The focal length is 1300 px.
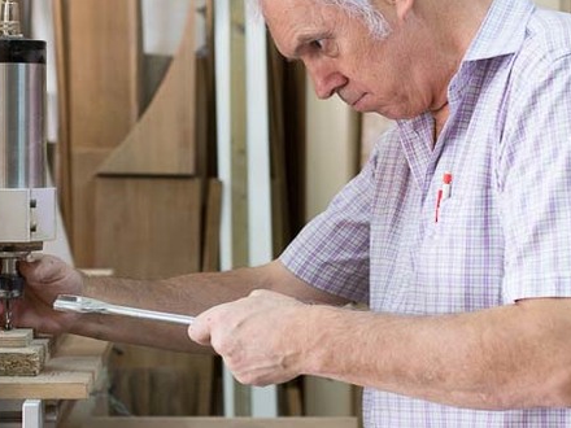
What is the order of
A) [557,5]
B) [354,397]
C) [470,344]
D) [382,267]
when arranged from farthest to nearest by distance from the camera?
[354,397], [557,5], [382,267], [470,344]

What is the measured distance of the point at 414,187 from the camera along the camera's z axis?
5.72ft

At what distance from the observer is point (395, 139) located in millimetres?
1831

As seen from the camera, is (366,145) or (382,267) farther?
(366,145)

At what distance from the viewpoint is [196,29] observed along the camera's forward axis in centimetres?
347

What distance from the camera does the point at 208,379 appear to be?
3440mm

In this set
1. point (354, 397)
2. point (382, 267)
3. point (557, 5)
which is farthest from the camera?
point (354, 397)

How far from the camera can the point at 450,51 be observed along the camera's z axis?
63.8 inches

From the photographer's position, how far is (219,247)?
337 centimetres

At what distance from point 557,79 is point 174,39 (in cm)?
221

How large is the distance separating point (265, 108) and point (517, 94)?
1.83 m

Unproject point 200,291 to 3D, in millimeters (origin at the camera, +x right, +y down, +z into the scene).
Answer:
(-132, 119, 2010)

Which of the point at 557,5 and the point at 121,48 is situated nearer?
the point at 557,5

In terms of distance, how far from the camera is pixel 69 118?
3.47 meters

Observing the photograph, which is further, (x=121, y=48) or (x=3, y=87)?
(x=121, y=48)

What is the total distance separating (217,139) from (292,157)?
1.03 feet

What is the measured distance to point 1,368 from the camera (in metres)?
1.54

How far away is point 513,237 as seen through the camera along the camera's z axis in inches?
55.8

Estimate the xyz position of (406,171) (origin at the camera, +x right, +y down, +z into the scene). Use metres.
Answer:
(0.17, -0.06, 1.81)

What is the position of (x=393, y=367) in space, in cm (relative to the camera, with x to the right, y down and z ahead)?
(12, 16, 140)

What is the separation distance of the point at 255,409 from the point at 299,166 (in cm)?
74

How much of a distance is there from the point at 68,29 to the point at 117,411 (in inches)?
40.9

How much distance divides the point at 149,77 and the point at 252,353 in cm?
215
